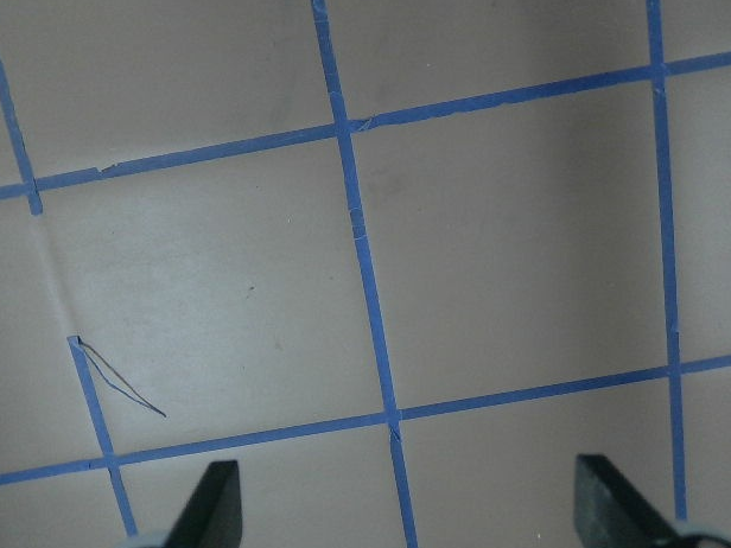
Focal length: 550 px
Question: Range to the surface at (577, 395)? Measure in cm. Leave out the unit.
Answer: 46.5

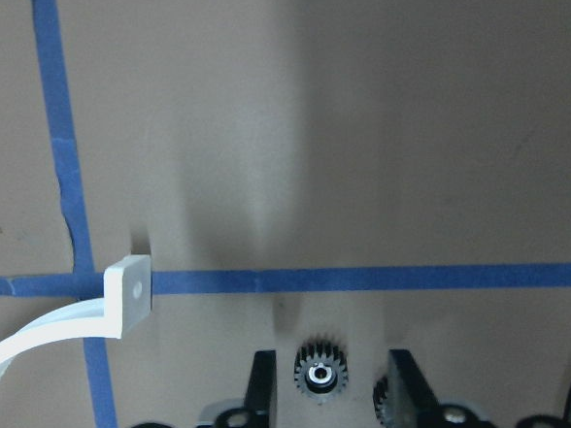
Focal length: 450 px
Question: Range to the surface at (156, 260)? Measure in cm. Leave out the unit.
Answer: 18.8

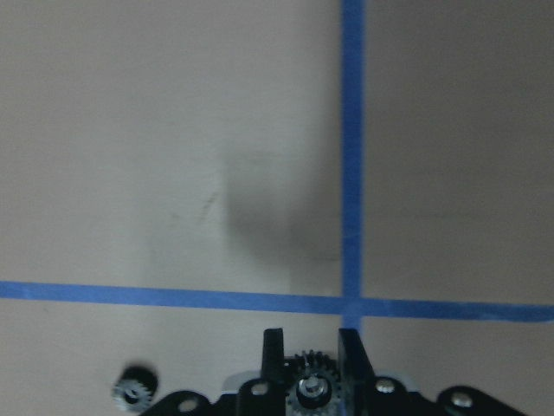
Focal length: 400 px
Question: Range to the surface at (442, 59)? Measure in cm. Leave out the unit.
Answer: 17.5

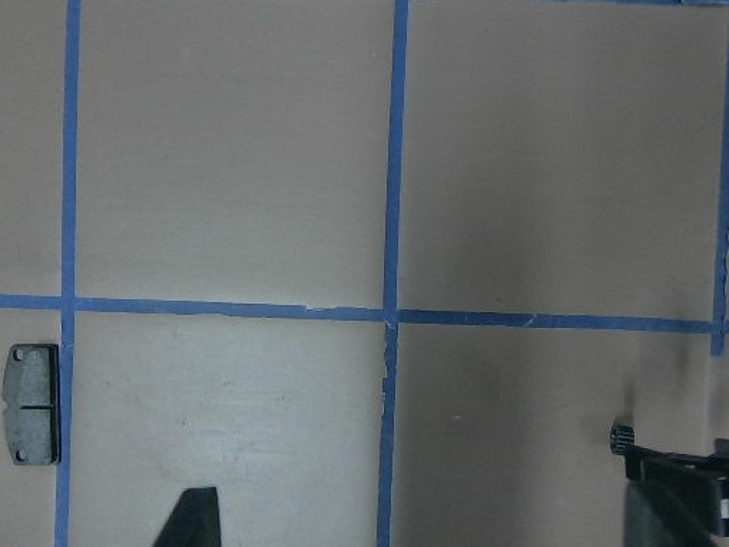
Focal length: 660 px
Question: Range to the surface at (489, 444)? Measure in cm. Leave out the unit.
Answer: 49.8

